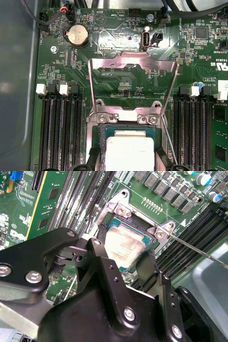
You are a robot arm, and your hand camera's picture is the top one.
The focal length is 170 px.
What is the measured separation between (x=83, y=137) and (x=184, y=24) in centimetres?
14.8

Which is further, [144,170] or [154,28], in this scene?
[154,28]

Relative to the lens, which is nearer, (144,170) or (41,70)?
(144,170)

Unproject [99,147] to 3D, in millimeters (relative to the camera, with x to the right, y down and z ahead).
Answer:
(-13, 57, 157)

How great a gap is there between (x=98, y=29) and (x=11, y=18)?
75mm

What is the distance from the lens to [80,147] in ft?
0.53

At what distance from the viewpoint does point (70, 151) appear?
0.16 m

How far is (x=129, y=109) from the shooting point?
163mm

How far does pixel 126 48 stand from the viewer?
0.17 m

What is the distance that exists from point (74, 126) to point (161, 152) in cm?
8.2

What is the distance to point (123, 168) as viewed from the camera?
0.15m

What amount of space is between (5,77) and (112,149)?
0.10 metres

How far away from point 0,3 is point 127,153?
5.94 inches

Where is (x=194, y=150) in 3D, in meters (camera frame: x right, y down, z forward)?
(0.075, 0.060, 0.156)

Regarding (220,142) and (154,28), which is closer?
(220,142)

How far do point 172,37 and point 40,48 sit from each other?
0.436ft

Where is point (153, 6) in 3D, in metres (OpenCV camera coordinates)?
(0.043, -0.086, 0.185)

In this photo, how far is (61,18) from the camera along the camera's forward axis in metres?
0.17

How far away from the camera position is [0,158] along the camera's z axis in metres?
0.12

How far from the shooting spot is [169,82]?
16.5 cm

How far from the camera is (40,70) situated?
6.64 inches
